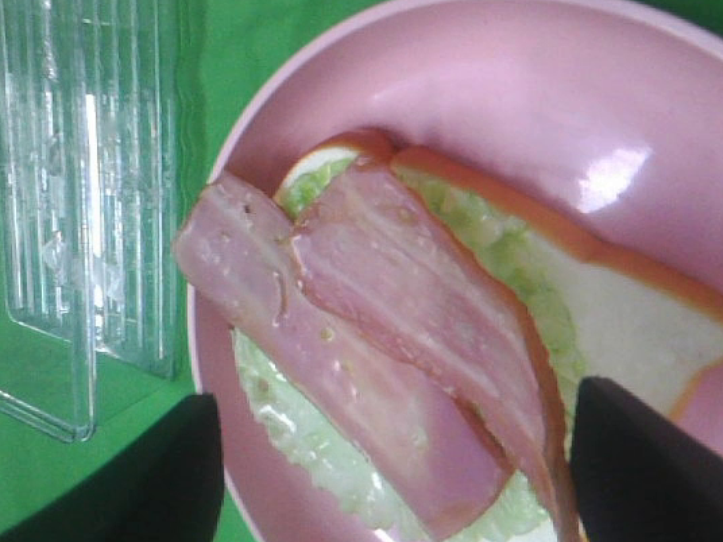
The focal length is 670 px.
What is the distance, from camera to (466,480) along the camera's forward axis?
0.183m

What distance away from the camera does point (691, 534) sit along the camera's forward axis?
0.078 meters

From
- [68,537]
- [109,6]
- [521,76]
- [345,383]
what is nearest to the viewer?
[68,537]

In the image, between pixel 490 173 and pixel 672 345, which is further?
pixel 490 173

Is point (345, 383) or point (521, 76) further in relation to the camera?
point (345, 383)

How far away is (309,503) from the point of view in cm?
23.5

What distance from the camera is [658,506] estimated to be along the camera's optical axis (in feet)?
0.285

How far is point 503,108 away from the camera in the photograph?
0.185 m

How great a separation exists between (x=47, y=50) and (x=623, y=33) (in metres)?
0.243

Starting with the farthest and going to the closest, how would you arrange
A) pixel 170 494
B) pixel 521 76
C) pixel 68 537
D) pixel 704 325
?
pixel 521 76, pixel 704 325, pixel 170 494, pixel 68 537

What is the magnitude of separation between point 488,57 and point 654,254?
68mm

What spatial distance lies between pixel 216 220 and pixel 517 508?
122mm

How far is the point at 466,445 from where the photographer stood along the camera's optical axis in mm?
180

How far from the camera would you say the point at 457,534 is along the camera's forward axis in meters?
0.193

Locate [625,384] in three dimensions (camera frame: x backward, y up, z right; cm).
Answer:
(-16.5, -2.8, 6.5)

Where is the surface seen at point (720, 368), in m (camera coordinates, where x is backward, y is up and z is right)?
(-0.168, -0.025, 0.090)

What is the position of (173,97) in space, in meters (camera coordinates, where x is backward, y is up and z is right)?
(-0.260, 0.066, -0.071)

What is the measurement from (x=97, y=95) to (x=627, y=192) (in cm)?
21.3

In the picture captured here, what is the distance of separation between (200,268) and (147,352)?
0.093 meters

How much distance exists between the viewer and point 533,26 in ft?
0.531

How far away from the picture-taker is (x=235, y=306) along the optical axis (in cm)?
21.5

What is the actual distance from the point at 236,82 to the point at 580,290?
14.4 cm

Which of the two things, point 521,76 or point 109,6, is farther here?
point 109,6
